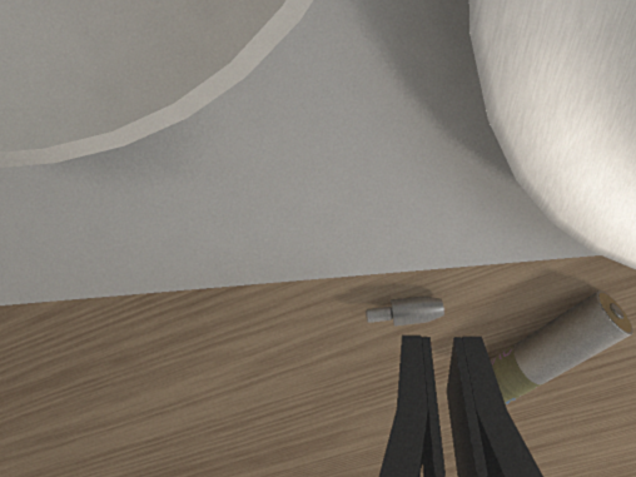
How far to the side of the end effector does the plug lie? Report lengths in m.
left by 0.006
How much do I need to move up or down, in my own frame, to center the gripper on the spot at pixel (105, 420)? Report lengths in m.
down by 0.111
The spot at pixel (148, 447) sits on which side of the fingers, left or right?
left
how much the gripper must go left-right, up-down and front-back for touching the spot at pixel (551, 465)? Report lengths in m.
right by 0.117, down by 0.252 and forward by 0.116
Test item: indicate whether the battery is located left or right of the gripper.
right
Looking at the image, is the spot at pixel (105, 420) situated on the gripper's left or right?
left
